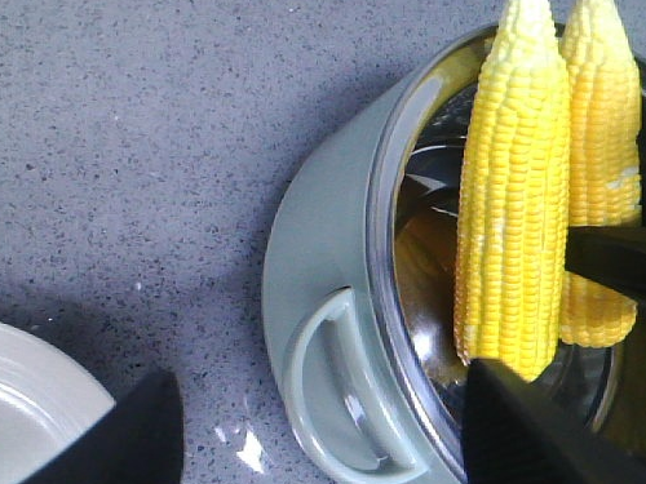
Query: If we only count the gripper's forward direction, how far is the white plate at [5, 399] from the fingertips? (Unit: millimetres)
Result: 136 millimetres
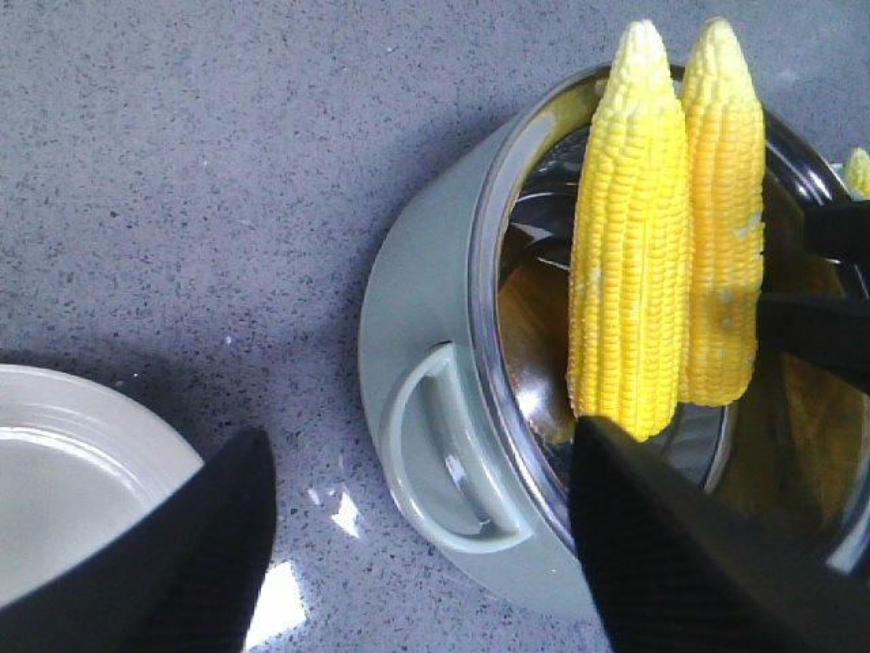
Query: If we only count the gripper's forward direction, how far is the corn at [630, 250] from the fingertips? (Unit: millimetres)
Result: 155 millimetres
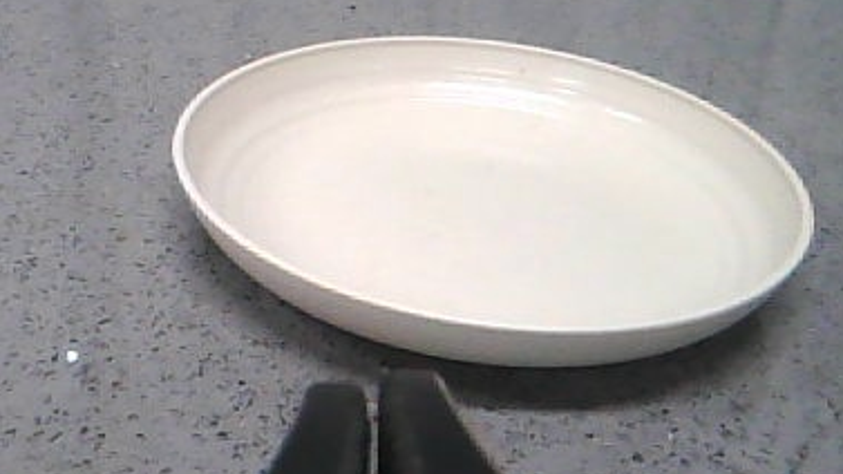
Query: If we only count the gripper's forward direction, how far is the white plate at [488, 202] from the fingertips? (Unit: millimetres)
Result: 234 millimetres
